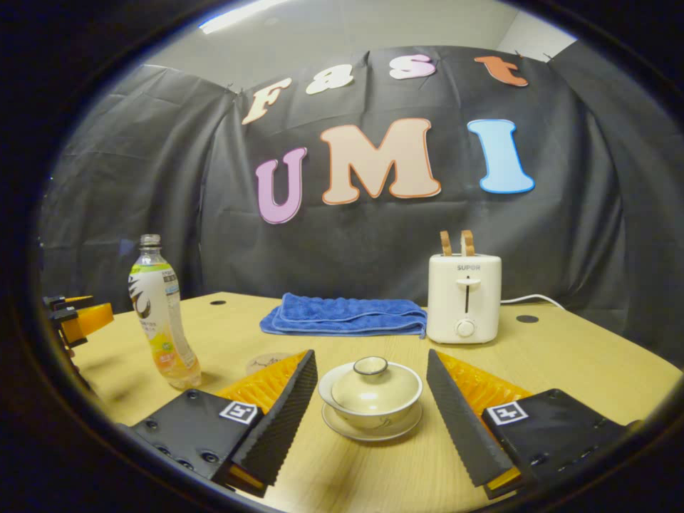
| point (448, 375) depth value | 3.8 inches |
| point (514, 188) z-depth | 21.1 inches |
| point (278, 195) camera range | 35.2 inches |
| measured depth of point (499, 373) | 9.0 inches |
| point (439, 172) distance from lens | 25.3 inches |
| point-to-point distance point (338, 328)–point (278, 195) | 26.6 inches |
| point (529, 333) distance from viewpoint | 13.2 inches |
